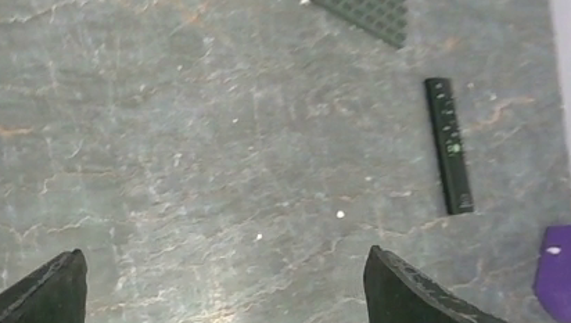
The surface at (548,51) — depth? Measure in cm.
89.3 cm
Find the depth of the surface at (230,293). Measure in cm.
45.7 cm
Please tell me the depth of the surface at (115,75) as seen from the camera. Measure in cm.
42.8 cm
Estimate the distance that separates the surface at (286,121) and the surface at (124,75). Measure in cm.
15.6 cm
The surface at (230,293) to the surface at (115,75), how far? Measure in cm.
18.5 cm
